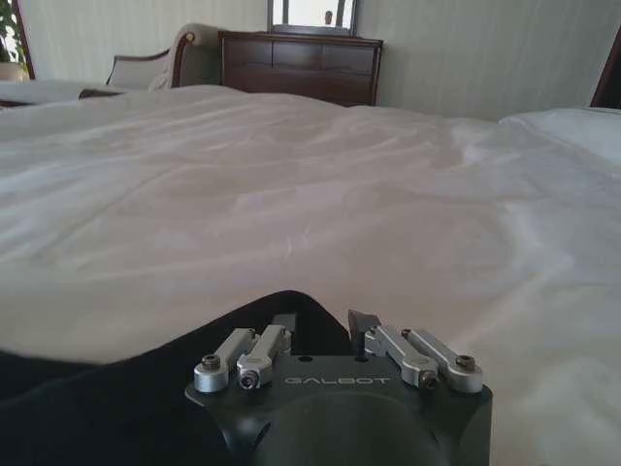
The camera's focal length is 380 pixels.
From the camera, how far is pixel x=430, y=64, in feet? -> 9.6 feet.
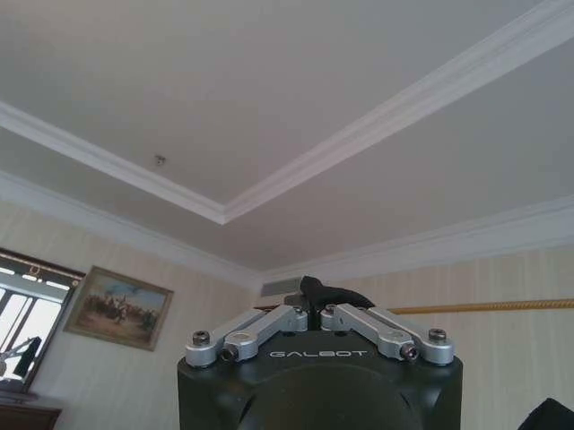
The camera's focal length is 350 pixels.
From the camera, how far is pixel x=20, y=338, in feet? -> 9.3 feet.
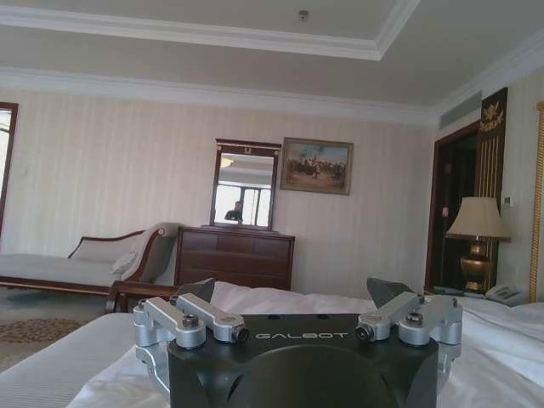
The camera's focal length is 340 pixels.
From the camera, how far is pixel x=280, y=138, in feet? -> 12.7 feet.
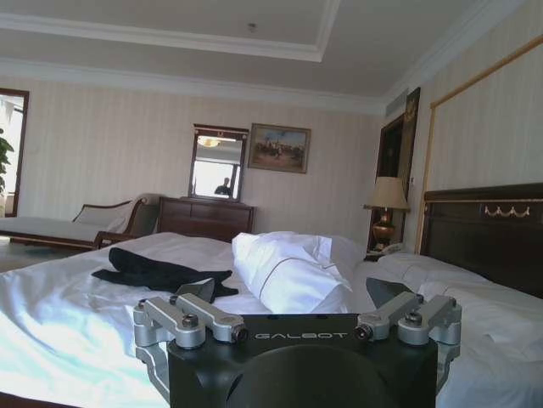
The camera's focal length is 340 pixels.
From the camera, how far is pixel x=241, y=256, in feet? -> 3.8 feet.
